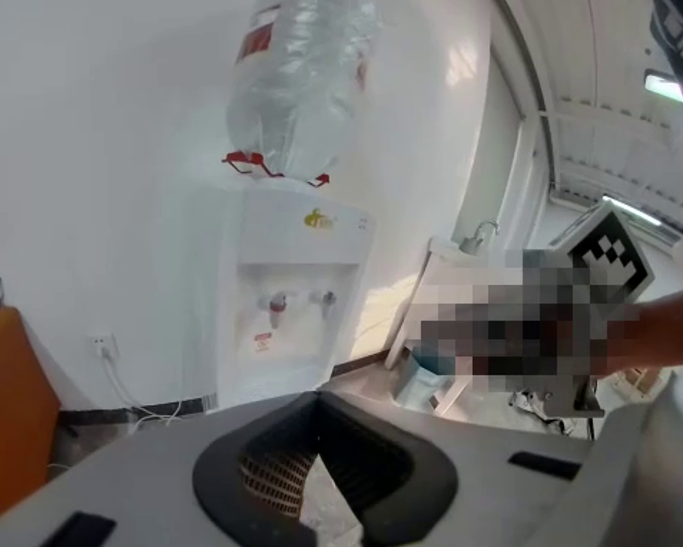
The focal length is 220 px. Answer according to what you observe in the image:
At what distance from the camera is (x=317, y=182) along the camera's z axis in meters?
0.45

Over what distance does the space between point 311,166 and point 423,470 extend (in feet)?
1.41

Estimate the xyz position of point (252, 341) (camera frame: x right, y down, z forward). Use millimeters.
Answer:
(-163, 126, 365)

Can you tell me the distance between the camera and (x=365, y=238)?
41.6cm

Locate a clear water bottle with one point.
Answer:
(297, 68)

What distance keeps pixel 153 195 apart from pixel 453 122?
1.23 m

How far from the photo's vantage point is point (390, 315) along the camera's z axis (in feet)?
3.83

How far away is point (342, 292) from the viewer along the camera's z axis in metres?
0.46

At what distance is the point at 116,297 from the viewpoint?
14.77 inches

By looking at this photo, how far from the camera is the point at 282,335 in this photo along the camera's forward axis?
0.41 metres

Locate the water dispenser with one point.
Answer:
(294,301)

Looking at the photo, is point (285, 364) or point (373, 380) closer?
point (285, 364)

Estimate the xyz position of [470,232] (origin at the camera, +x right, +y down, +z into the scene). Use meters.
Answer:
(0.927, -0.299, 1.458)

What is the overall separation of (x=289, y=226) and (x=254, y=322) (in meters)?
0.18

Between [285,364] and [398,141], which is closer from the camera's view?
[285,364]

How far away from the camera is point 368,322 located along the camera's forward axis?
106.7 centimetres

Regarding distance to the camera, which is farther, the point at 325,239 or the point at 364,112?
the point at 364,112

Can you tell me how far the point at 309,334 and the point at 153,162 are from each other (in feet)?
1.73

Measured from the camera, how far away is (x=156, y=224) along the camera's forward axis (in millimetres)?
394
